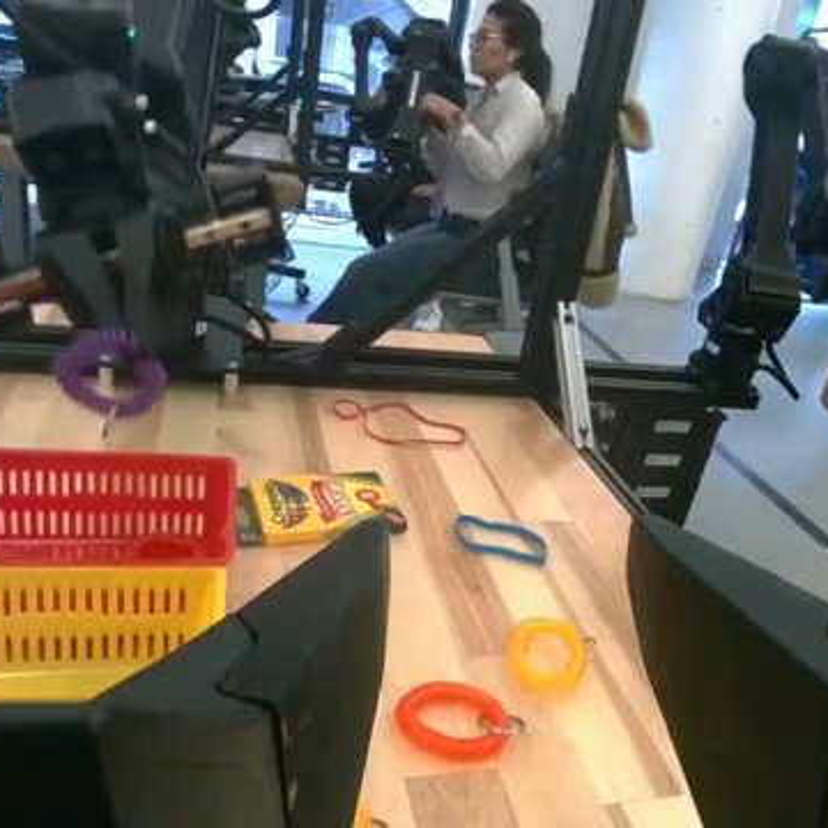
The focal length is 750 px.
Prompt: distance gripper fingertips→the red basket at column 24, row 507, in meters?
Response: It measures 0.420 meters.

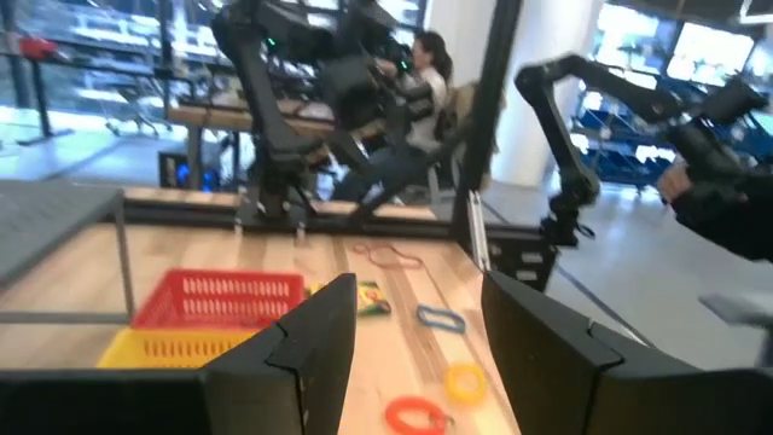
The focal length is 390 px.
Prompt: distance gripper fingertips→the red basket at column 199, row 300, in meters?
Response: It measures 0.421 meters.

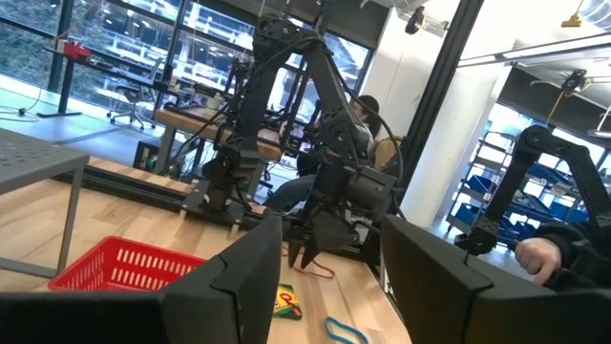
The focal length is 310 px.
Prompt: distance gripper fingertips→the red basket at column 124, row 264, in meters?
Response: It measures 0.368 meters.

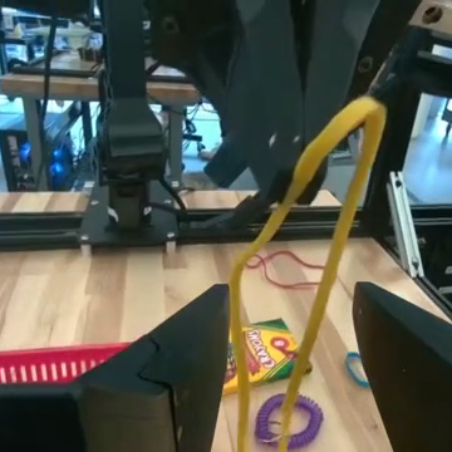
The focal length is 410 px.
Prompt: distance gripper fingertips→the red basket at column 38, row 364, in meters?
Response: It measures 0.273 meters.

